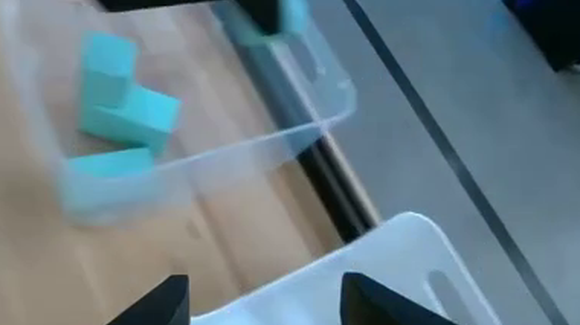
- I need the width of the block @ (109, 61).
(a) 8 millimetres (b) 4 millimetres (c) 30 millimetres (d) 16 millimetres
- c
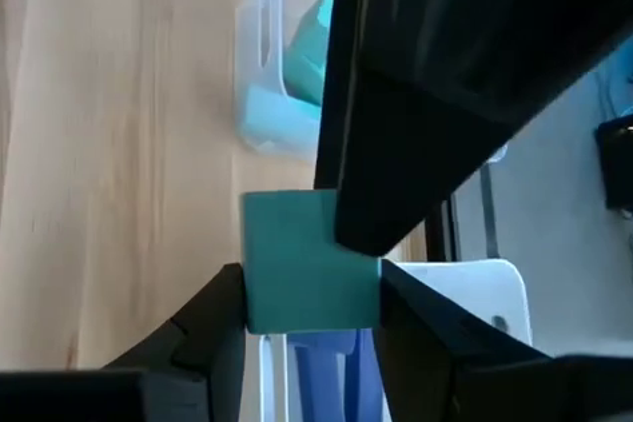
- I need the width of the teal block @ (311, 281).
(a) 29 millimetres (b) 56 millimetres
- a
